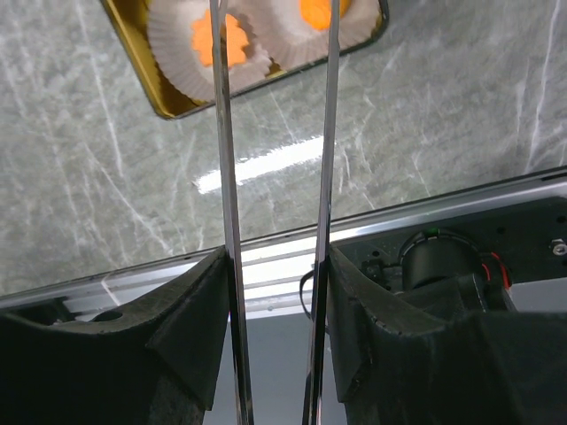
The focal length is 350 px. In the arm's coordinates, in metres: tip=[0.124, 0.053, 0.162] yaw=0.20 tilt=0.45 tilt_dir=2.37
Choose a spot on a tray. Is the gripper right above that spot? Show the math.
Tray: at (127, 13)
Spot straight below the gripper: (337, 140)
Offset right in the picture ~ -0.149 m
Offset up in the picture ~ 0.092 m
Picture right, in the arm's axes = (cos(yaw), sin(yaw)) = (cos(0.20), sin(0.20)) = (0.980, 0.199)
Picture up, in the arm's axes = (-sin(yaw), cos(yaw)) = (-0.199, 0.980)
Move = offset right * picture right + offset up * picture up = -0.149 * (0.980, 0.199) + 0.092 * (-0.199, 0.980) = (-0.164, 0.061) m
New position = tip + move = (0.124, 0.053) + (-0.164, 0.061) = (-0.040, 0.114) m
Distance to move = sqrt((-0.164)**2 + 0.061**2) = 0.175 m
Lined up (within 0.02 m)? 0.175 >= 0.02, so no
